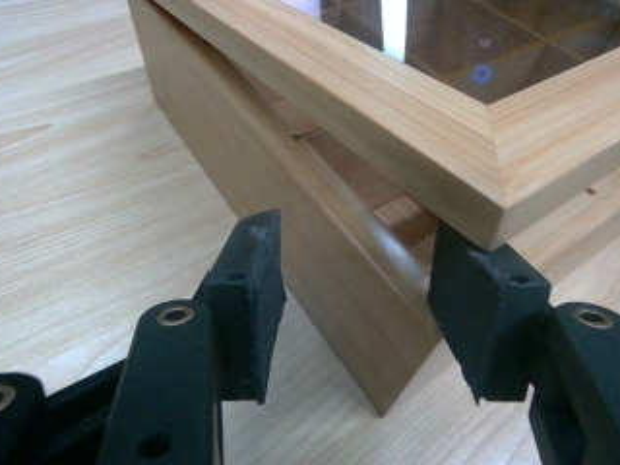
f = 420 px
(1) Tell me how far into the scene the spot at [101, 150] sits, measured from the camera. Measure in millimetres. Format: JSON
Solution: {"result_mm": 241}
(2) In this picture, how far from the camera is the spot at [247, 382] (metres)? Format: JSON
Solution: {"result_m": 0.079}
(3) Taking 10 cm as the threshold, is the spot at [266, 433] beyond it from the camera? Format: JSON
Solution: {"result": true}
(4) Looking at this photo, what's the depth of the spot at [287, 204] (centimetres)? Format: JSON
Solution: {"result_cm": 14.2}
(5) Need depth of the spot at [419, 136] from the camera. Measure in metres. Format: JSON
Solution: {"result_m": 0.078}
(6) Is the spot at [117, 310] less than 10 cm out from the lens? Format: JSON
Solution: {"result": false}
